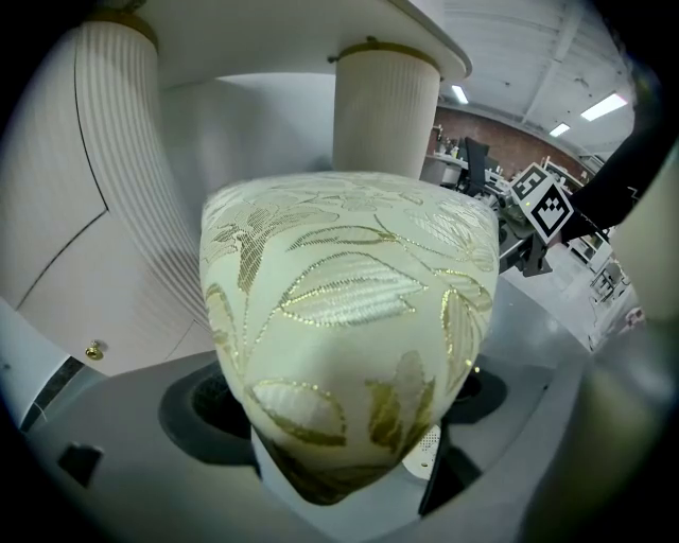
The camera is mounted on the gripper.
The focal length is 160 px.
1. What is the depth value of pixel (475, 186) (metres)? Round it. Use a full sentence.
From the viewpoint of this photo, pixel (475, 186) is 1.03 m away.
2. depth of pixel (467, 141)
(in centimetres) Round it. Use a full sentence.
Pixel (467, 141) has a depth from the camera of 91 cm.
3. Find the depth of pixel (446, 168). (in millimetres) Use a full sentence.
The distance between the lens and pixel (446, 168) is 1131 mm.
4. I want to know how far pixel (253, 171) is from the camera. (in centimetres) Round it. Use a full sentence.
Measured from the camera, pixel (253, 171) is 52 cm away.
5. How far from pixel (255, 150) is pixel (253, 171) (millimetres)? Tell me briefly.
Straight-line distance, pixel (253, 171) to pixel (255, 150): 82 mm.
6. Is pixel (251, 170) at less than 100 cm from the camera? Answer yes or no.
Yes.
